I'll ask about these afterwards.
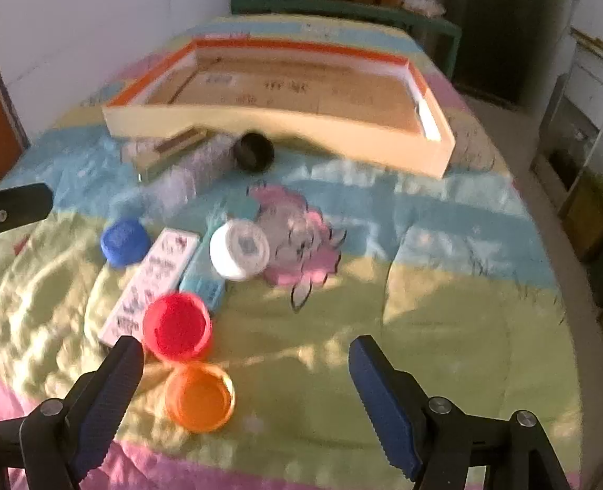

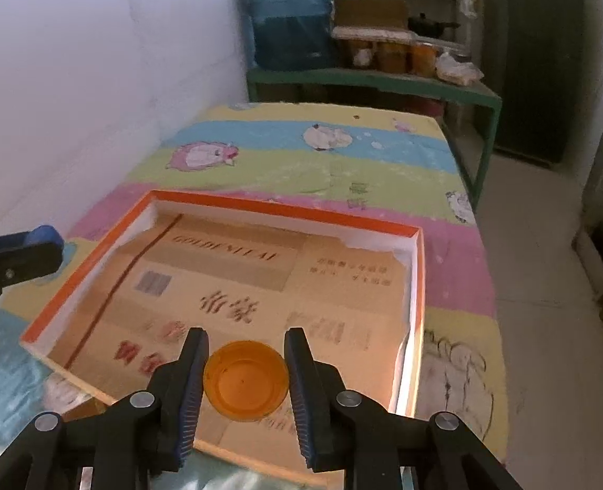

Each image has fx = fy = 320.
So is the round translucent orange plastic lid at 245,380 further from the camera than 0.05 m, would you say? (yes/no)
yes
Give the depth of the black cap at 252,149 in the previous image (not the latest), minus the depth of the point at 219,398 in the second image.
0.122 m
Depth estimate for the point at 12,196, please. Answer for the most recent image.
0.259 m
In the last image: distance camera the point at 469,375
0.213 m
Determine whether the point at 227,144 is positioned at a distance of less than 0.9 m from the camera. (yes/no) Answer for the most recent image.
yes
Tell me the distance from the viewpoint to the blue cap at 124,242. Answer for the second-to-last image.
0.166 m
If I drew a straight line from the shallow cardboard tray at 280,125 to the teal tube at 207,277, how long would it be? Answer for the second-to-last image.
0.133 m
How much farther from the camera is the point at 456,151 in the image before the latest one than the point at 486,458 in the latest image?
0.223 m
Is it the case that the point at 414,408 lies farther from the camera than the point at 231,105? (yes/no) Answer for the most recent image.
no
